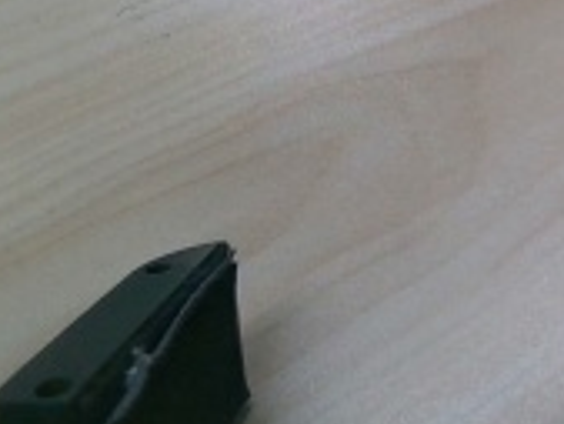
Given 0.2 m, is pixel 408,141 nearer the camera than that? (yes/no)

yes

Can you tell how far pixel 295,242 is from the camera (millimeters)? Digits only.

119

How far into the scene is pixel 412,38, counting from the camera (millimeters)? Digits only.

136

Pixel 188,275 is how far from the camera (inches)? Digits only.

3.4

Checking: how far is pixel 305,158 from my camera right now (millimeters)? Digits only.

127

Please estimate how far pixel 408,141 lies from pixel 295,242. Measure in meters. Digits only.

0.026

